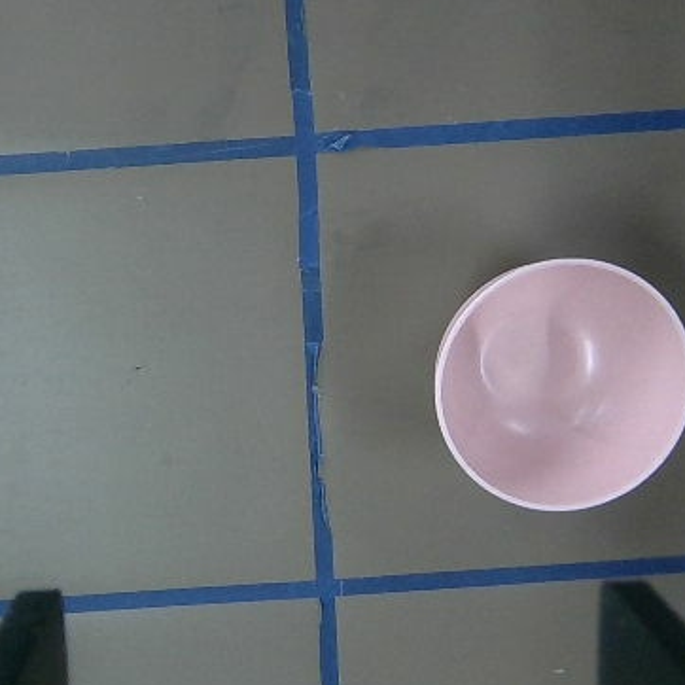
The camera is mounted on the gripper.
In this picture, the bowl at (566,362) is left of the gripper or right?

The bowl lies to the gripper's right.

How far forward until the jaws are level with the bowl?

Looking down the gripper's axis, the fingertips are behind the bowl by 0.293 m.

